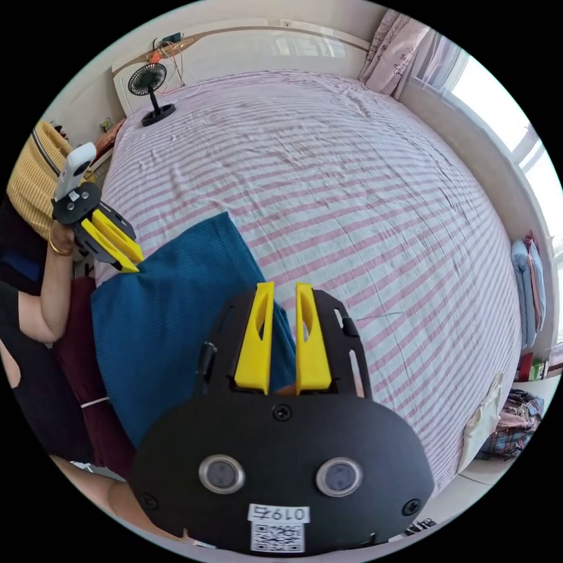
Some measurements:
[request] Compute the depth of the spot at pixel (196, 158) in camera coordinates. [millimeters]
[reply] 324 millimeters.
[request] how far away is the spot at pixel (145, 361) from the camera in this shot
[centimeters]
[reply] 19.5 centimeters.
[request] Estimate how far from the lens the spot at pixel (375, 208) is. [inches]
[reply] 12.5 inches.
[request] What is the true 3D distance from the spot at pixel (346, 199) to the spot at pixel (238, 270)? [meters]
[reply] 0.272 meters.
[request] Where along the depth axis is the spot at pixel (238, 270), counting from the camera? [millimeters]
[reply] 245 millimeters.
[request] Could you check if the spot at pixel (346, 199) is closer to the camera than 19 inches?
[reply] Yes.
